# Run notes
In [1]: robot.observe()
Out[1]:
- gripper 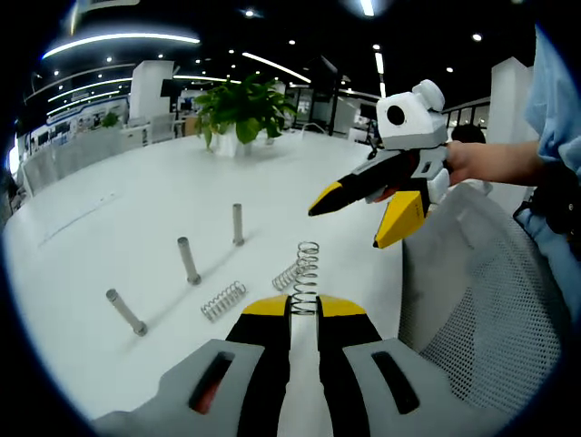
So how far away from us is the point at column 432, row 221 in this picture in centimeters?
around 26.9 cm

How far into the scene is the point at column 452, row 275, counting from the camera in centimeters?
around 17.5 cm

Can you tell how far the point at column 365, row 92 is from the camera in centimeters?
around 485.6 cm

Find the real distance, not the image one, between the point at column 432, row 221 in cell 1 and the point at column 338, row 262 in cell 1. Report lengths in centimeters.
around 18.0 cm

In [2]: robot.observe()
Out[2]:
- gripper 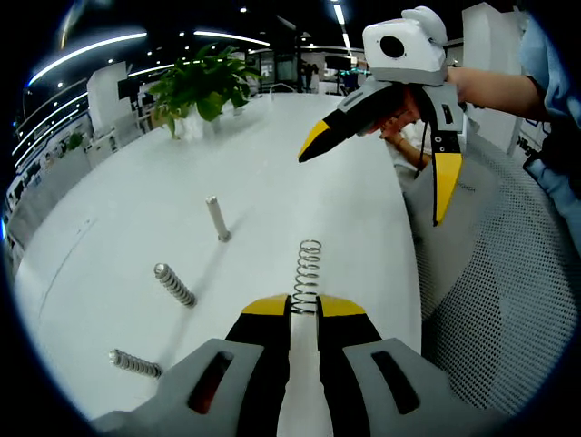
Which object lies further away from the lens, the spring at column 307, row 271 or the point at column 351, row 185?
the point at column 351, row 185

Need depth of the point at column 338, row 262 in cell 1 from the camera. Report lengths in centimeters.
around 25.6 cm

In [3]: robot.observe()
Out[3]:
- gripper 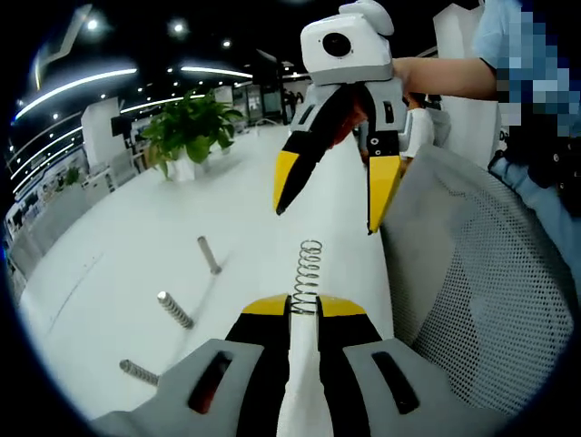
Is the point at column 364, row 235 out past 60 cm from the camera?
no

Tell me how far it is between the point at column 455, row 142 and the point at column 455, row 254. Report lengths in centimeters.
around 163.2 cm

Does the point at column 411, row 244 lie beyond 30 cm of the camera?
no

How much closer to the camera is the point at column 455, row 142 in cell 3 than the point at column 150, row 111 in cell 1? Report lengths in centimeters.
203.9 cm

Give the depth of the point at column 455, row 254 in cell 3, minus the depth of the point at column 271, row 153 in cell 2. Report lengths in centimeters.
-25.4 cm

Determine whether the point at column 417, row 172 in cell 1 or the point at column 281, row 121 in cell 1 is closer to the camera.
the point at column 417, row 172 in cell 1

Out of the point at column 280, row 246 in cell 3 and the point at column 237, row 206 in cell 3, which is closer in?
the point at column 280, row 246 in cell 3

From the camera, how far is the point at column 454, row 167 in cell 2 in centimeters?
around 9.7 cm

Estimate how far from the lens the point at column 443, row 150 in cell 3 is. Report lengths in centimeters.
around 20.6 cm

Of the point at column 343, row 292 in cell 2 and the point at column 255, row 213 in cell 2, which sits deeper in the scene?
the point at column 255, row 213 in cell 2

